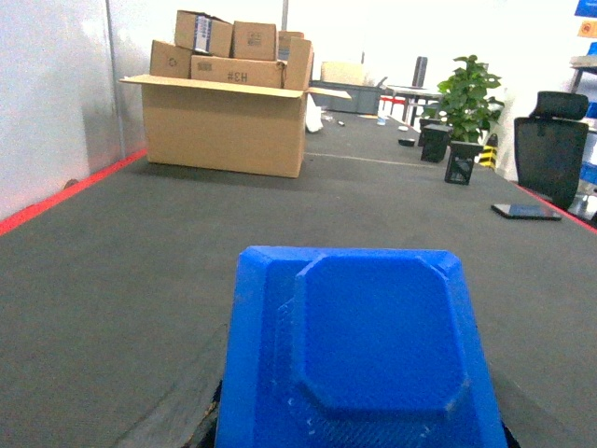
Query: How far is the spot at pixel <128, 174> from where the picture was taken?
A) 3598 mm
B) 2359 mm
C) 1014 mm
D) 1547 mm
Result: C
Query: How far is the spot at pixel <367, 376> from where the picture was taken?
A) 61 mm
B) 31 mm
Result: A
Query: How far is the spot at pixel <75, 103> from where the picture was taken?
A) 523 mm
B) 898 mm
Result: B
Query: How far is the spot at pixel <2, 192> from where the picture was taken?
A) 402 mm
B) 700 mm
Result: B
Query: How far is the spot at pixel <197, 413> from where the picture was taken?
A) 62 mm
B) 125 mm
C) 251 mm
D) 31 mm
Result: A
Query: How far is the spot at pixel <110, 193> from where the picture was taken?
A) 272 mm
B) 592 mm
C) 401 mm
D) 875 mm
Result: D
